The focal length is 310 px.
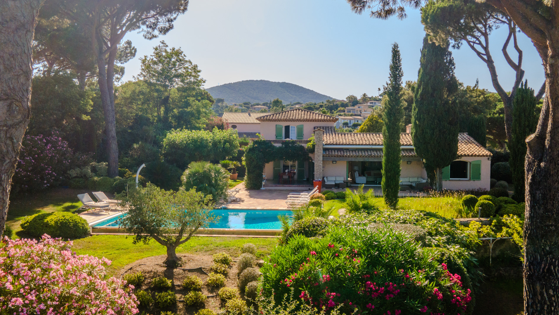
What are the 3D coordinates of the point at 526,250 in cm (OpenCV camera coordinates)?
(385, 145, 474)

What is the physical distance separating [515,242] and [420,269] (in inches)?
191

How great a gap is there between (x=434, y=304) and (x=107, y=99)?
69.3 feet

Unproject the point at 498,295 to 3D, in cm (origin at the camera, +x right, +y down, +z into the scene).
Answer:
(497, 313, 690)

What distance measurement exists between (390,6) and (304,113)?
57.1 feet

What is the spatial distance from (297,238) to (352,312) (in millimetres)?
1814

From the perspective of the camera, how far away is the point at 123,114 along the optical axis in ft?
83.4

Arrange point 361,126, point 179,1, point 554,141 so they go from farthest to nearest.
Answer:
point 361,126 > point 179,1 > point 554,141

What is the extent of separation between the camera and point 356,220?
7614 millimetres

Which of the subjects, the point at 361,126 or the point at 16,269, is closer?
the point at 16,269

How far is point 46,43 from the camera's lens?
59.8 feet

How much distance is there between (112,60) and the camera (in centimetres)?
2051

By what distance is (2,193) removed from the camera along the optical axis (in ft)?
10.0

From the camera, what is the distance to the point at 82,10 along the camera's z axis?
18285 mm

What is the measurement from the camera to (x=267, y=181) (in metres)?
24.9

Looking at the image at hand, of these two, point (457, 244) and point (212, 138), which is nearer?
point (457, 244)

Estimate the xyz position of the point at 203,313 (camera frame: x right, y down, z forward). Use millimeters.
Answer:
(-1347, 2798, 5595)

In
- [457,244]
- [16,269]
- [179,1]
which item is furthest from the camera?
[179,1]

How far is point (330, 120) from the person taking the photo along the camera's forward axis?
1014 inches

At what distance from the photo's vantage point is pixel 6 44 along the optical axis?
307 cm

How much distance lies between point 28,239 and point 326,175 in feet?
62.5

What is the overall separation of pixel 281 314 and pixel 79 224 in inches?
370

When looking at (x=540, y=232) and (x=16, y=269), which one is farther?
(x=540, y=232)
